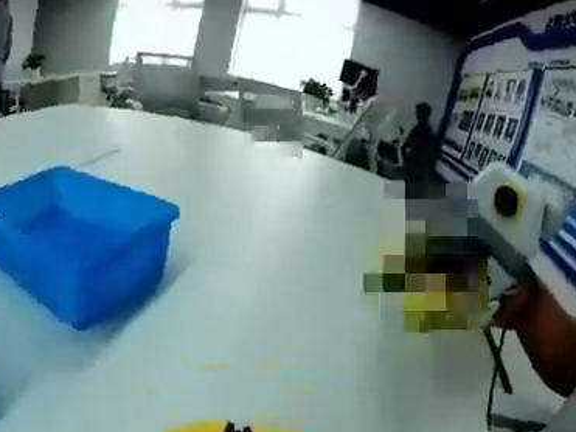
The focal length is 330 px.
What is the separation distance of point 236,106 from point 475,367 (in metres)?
2.06

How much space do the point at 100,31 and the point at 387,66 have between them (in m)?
4.07

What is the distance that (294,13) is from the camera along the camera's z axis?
3983 mm

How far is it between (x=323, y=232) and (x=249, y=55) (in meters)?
4.47

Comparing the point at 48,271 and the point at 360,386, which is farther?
the point at 360,386

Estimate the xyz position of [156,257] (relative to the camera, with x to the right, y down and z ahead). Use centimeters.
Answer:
(-10.4, 3.1, 24.2)

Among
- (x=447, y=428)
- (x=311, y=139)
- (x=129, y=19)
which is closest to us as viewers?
(x=447, y=428)

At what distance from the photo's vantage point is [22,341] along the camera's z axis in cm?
14.9

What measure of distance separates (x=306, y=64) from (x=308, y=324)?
4581mm

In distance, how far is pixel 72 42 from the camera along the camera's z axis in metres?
3.72

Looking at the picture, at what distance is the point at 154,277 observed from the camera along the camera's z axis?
24.9 cm

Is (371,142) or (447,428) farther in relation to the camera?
(371,142)

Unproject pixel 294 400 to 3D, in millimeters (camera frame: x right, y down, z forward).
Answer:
(8, 116, 185)

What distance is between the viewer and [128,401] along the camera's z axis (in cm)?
14.6

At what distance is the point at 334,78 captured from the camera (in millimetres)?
4304

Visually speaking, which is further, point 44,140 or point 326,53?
point 326,53

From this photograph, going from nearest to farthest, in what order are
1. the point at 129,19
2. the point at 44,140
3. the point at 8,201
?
the point at 8,201, the point at 44,140, the point at 129,19

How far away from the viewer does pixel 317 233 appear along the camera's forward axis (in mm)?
424

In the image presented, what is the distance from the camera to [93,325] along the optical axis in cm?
18.6

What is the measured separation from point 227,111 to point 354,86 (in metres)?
2.66

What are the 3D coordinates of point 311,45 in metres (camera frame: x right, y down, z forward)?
(0.417, -2.391, 4.158)

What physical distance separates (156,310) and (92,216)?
0.438 feet

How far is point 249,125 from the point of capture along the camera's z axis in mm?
2108
